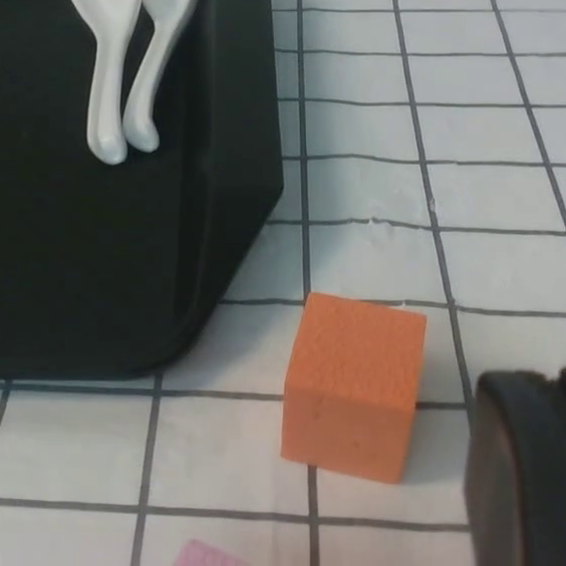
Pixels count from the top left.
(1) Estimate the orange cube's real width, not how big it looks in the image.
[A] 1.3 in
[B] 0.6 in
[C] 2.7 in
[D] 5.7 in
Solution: A
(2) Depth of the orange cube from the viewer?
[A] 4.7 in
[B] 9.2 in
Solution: B
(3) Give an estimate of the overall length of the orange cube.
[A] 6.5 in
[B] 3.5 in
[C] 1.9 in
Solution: C
